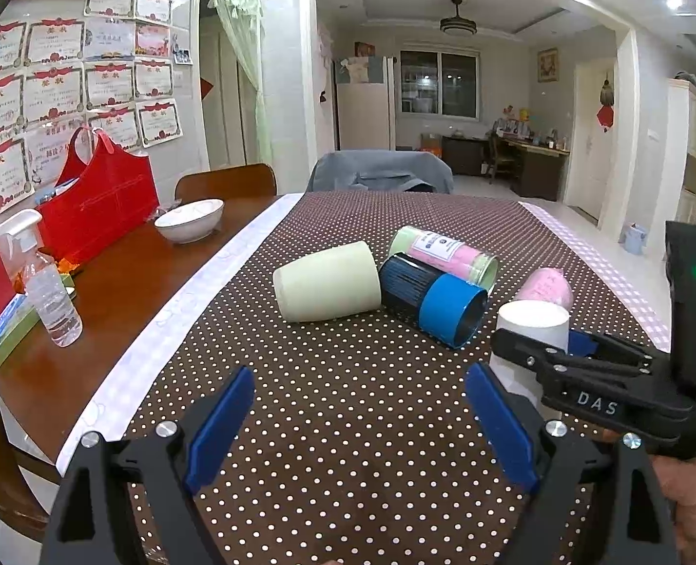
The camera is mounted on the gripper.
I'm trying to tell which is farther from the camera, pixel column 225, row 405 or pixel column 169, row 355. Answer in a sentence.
The farther one is pixel column 169, row 355.
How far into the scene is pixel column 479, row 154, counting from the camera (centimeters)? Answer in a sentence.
I'd estimate 422 cm.
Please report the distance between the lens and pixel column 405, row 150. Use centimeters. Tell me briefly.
Roughly 461 cm.
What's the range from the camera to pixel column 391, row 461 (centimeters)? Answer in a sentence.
It's 19 cm away.
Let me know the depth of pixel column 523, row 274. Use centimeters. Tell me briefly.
40 cm from the camera.
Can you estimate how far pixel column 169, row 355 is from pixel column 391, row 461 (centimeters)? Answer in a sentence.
My estimate is 26 cm.
